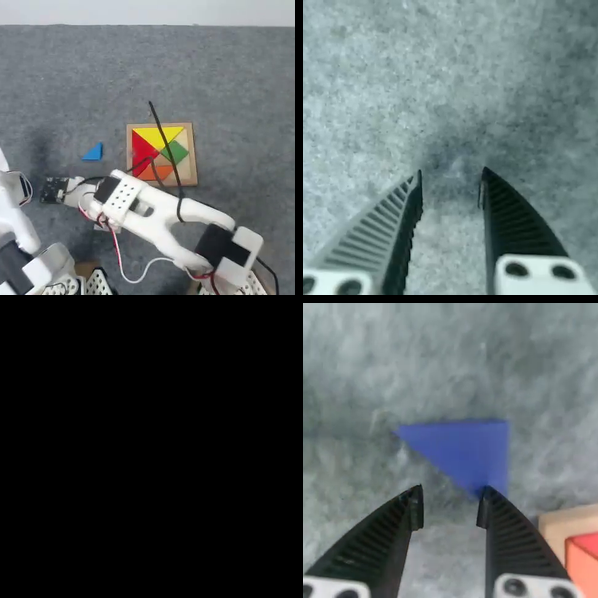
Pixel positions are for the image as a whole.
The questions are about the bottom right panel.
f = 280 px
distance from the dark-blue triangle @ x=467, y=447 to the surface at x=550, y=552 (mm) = 56
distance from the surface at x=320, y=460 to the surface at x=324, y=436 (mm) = 11
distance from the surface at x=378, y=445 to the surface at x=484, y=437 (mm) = 48
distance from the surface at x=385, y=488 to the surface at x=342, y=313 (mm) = 75
